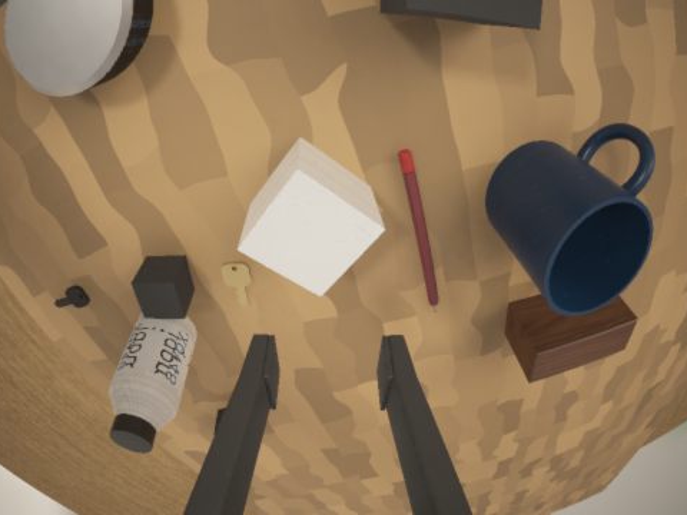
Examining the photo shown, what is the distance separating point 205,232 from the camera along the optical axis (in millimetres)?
237

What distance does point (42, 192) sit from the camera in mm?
205

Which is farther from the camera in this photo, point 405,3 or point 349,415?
point 349,415

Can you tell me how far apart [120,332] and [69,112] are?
0.618 feet

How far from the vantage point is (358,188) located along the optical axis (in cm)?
20.7

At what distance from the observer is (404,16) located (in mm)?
172

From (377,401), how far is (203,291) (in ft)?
0.667

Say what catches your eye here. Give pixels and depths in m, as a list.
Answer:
- cube [311, 219]: 0.179 m
- key [238, 279]: 0.257 m
- block [163, 286]: 0.221 m
- bottle [150, 381]: 0.215 m
- pencil [420, 225]: 0.238 m
- mug [556, 202]: 0.170 m

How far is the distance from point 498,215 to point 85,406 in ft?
7.803

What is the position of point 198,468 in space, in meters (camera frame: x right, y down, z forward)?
(-0.198, 0.290, 0.438)

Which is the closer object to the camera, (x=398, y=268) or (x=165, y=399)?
(x=165, y=399)

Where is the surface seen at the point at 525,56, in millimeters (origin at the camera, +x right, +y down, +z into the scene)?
(109, -119, 185)

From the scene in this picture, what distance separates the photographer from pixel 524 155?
0.209 metres

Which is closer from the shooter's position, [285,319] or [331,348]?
[285,319]

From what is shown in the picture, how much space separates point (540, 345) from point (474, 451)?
0.961 ft

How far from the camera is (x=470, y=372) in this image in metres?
0.346

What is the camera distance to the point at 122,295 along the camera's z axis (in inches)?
10.28

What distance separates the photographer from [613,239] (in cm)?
19.9
